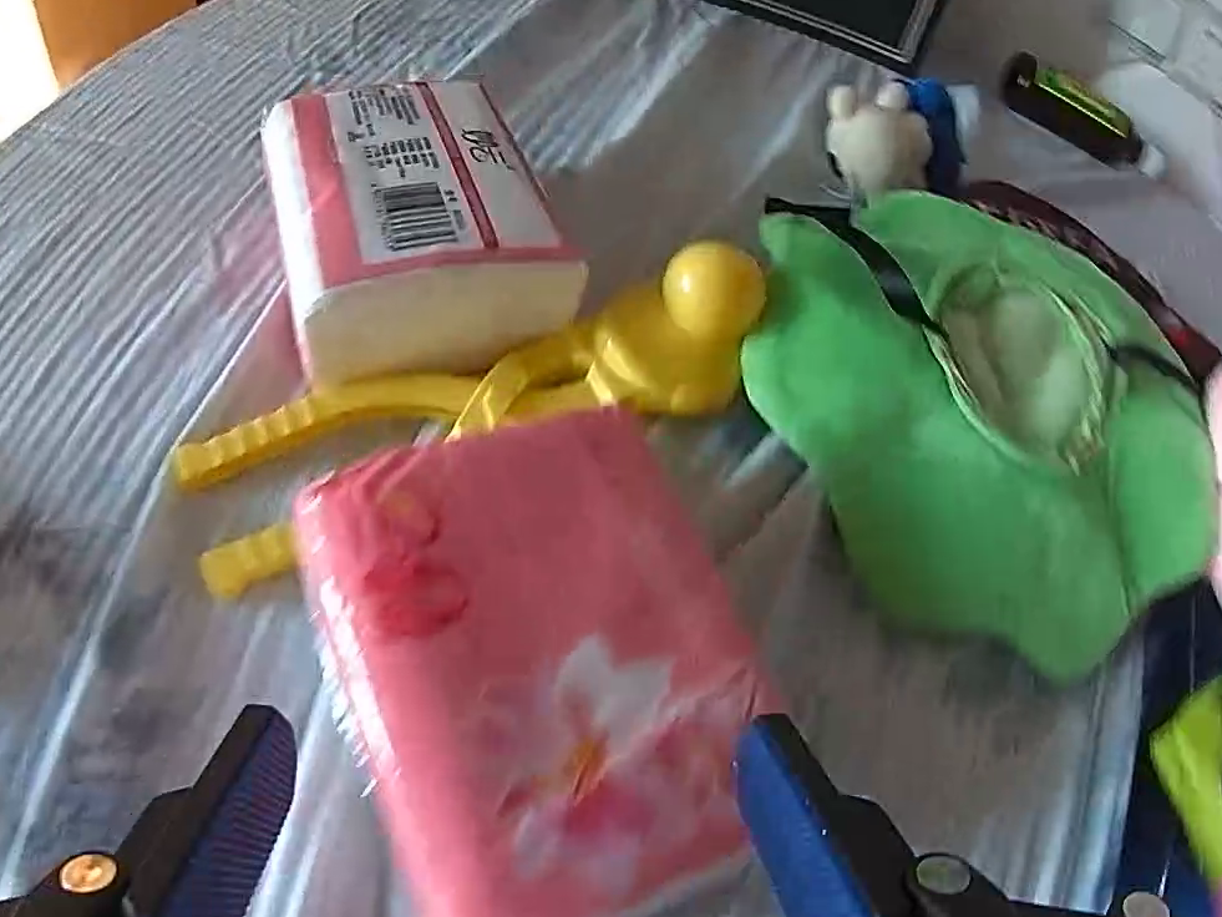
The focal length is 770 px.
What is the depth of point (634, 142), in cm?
31.8
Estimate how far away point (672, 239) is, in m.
0.29
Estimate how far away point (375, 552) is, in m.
0.16
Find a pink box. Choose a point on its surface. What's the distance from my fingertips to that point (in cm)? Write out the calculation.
Where the fingertips would meet: at (505, 721), depth: about 13.1 cm
Pink box: at (542, 654), depth: about 15.2 cm
Forward = object depth - fingertip depth = 15.2 - 13.1 = 2.1 cm
Right of the fingertips: about 0.7 cm
Down from the fingertips: about -0.8 cm
Straight-line distance = sqrt(forward^2 + right^2 + down^2) = sqrt(2.1^2 + 0.7^2 + (-0.8)^2) = 2.4 cm
